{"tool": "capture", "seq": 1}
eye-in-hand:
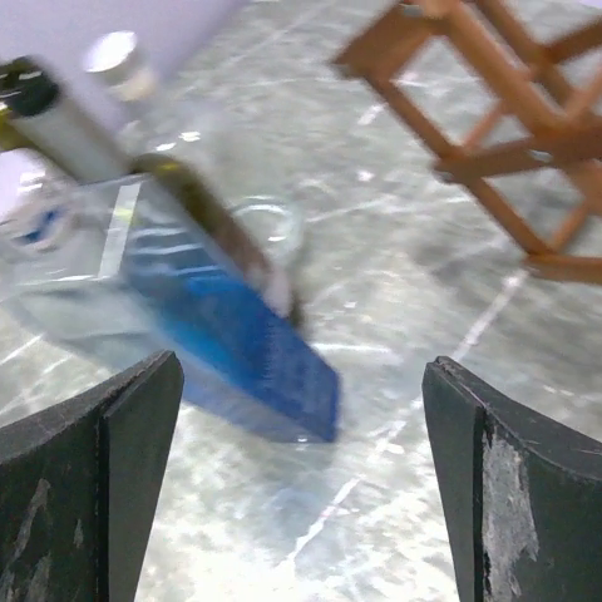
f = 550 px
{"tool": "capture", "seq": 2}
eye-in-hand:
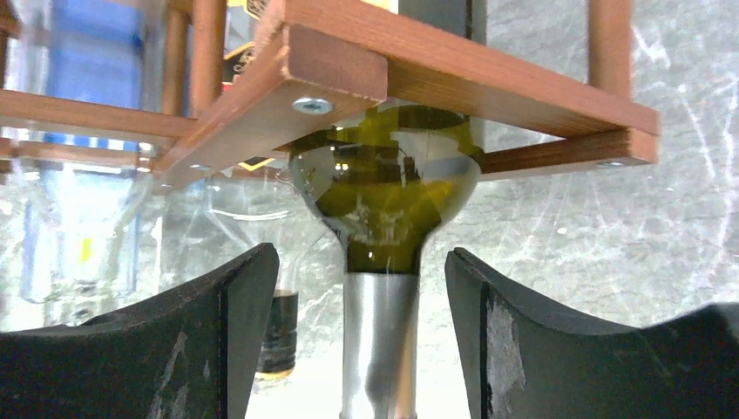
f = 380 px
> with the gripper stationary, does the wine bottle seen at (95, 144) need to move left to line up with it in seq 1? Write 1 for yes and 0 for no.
0
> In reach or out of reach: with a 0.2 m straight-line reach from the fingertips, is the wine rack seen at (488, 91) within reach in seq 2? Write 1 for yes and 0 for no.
1
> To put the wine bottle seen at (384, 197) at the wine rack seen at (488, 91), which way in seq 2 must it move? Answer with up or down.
up
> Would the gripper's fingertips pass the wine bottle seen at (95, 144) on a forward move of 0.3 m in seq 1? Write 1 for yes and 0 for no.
1
